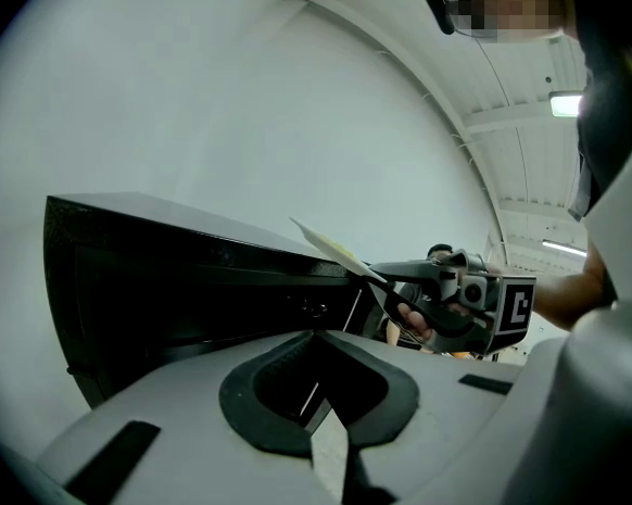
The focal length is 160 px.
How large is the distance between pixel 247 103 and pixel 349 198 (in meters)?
0.742

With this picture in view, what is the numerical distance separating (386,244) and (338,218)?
18.31 inches

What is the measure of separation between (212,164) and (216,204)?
0.184 metres

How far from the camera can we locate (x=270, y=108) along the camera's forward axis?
63.3 cm

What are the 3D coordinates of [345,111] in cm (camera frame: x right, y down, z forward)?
(18.1, -84.0, 78.6)

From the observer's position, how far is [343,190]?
90.8 cm

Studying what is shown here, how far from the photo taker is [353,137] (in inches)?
33.37

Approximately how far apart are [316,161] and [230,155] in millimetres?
429

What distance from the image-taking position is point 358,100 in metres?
0.799

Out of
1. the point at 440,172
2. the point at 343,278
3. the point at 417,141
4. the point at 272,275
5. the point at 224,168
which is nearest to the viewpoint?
the point at 272,275

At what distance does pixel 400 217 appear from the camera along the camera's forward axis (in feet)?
3.783

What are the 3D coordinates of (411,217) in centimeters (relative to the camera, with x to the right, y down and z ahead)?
(76.9, -28.0, 120.6)

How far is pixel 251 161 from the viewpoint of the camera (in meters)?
0.673

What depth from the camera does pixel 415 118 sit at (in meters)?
1.010

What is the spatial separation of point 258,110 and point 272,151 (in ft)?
0.741

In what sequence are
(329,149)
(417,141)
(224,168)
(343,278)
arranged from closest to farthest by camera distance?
(343,278), (224,168), (329,149), (417,141)

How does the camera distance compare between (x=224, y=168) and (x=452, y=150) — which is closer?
(x=224, y=168)

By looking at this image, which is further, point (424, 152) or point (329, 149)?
point (424, 152)

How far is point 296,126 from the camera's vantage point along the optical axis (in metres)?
0.711

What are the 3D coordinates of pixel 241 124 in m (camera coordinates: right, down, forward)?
(-0.344, -0.597, 0.604)

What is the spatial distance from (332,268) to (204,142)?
0.811 m

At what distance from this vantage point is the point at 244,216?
72.4 centimetres

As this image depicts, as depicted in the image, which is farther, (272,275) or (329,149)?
(329,149)
